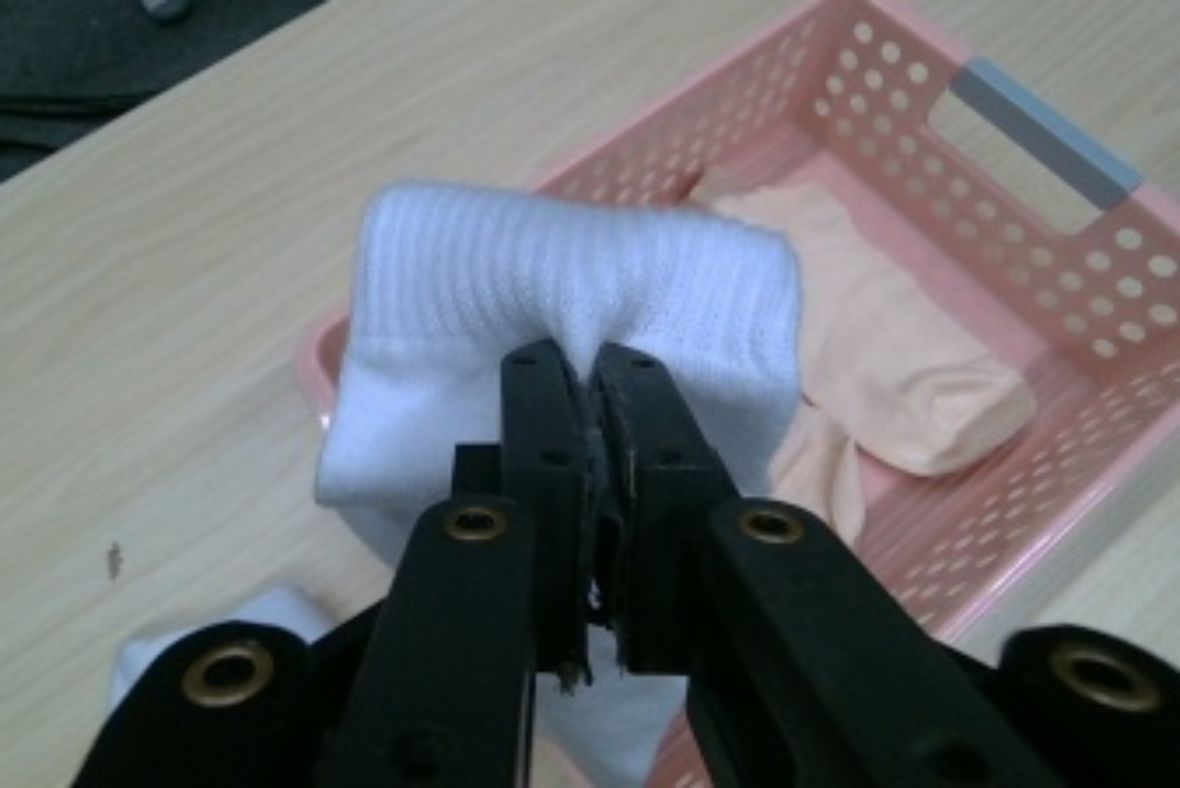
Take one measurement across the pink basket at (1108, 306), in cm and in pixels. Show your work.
Real size ≈ 21.2 cm
Edges: (740, 51), (1118, 483)
Size in pixels = √((1118 − 740)² + (483 − 51)²) = 574 px
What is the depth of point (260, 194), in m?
0.40
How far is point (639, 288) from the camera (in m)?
0.13
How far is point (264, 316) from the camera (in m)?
0.37
